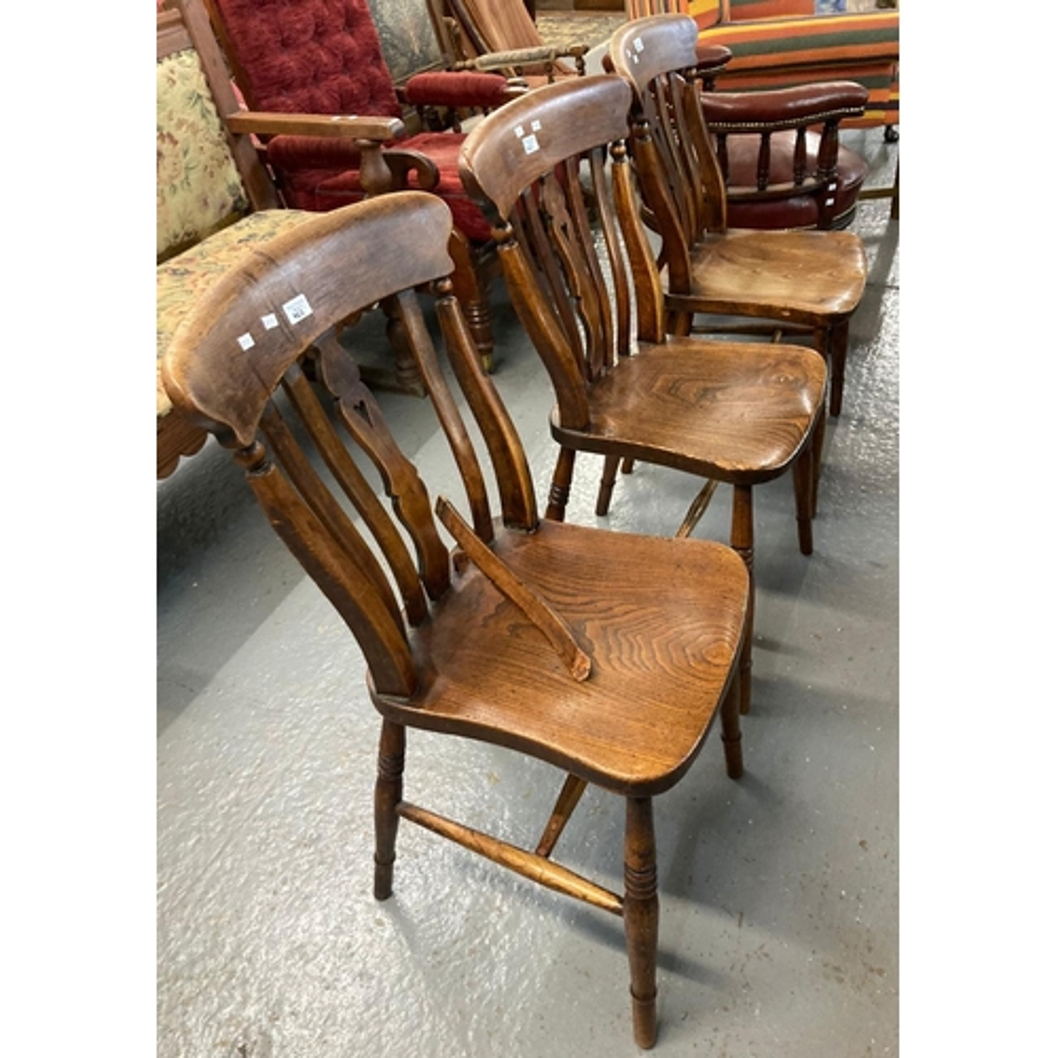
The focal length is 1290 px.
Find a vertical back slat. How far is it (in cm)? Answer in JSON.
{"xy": [354, 491], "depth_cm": 134.3}
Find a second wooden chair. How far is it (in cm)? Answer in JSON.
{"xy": [595, 335], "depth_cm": 180.2}
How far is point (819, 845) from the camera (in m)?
1.685
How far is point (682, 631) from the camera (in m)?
1.451
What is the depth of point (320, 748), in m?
1.896
